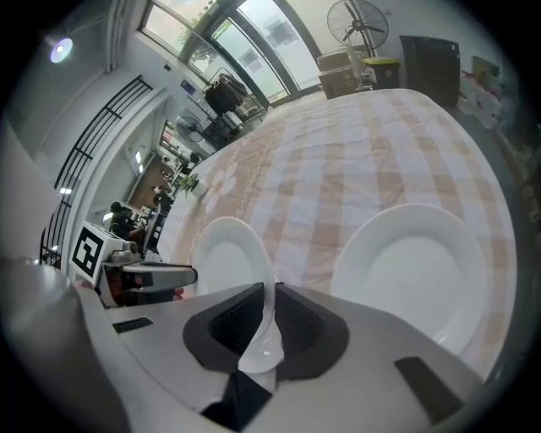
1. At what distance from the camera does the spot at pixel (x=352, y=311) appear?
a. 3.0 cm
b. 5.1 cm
b
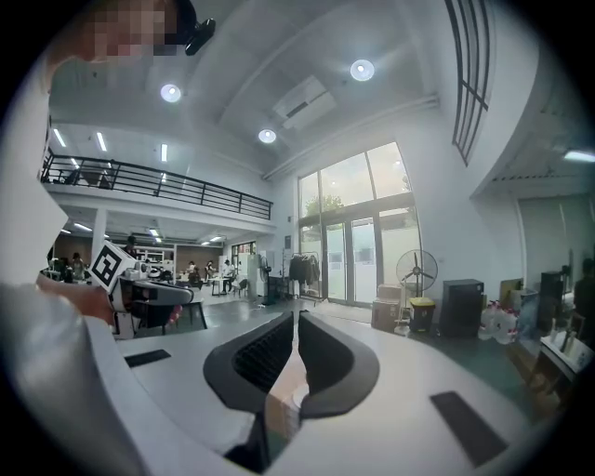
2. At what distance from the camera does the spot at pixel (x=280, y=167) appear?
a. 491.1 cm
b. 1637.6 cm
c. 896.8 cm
a
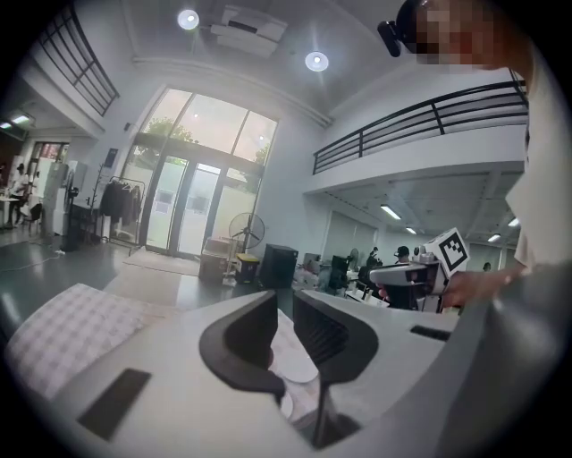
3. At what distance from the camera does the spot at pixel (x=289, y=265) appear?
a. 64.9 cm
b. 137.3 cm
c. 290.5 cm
c
